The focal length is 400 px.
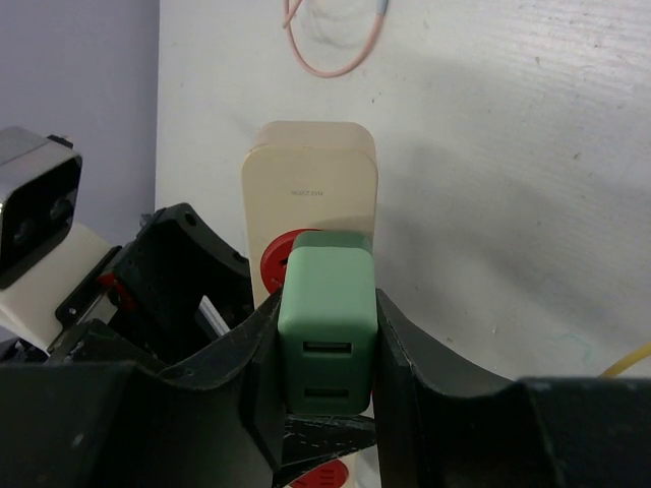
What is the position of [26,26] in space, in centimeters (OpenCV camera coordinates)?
(-33.6, -24.5, 43.4)

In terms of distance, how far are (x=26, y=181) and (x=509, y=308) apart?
199 mm

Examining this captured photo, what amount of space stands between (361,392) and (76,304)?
120 millimetres

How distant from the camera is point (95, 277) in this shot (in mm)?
169

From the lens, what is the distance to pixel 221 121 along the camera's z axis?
0.389m

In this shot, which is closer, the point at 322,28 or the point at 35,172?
the point at 35,172

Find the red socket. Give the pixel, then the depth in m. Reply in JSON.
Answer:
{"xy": [273, 262], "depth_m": 0.145}

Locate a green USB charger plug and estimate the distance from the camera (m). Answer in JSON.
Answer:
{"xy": [326, 325], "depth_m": 0.107}

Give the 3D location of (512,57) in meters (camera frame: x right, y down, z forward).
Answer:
(0.078, -0.084, 0.173)

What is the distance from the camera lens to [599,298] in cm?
16.0

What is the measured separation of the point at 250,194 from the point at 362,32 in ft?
0.514

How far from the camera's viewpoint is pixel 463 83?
0.192 metres

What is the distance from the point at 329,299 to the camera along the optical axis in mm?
112

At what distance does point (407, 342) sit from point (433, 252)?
134 millimetres

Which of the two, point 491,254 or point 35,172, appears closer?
point 35,172

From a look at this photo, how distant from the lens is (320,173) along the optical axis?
129 mm

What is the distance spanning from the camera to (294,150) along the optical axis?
125 millimetres

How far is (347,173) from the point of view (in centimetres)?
12.8

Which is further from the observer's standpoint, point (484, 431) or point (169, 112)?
point (169, 112)
